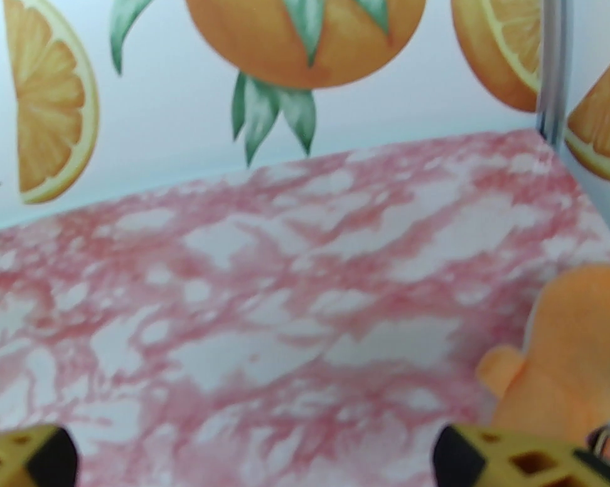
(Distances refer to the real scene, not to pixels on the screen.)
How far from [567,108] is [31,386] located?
2.380ft

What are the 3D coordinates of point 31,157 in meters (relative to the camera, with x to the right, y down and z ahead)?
(-0.397, -0.131, 0.508)

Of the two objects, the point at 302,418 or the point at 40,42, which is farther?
the point at 40,42

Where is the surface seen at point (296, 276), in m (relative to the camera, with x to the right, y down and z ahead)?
(-0.008, 0.030, 0.388)

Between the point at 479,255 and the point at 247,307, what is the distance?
0.721 ft

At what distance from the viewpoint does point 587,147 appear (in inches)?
17.04

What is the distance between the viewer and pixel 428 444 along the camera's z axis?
25.9 centimetres

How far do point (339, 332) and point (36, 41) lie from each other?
1.589ft

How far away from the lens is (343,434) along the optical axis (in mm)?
278

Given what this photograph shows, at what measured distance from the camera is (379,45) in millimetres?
438

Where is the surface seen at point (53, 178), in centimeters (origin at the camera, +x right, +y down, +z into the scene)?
(-37.2, -10.1, 53.7)

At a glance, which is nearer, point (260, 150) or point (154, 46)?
point (154, 46)

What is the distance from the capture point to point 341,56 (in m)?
0.446

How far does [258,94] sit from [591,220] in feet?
1.352

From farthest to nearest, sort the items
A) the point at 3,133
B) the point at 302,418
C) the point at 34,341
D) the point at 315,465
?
the point at 3,133 > the point at 34,341 > the point at 302,418 > the point at 315,465

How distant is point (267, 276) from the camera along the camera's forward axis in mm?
395

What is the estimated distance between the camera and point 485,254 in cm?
36.5

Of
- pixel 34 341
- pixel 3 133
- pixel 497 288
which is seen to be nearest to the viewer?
pixel 497 288

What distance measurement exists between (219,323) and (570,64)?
20.48 inches

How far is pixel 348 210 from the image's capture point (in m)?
0.438

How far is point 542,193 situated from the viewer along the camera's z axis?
40.4 centimetres

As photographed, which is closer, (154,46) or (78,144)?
(154,46)

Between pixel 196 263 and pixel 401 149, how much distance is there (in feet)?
0.911
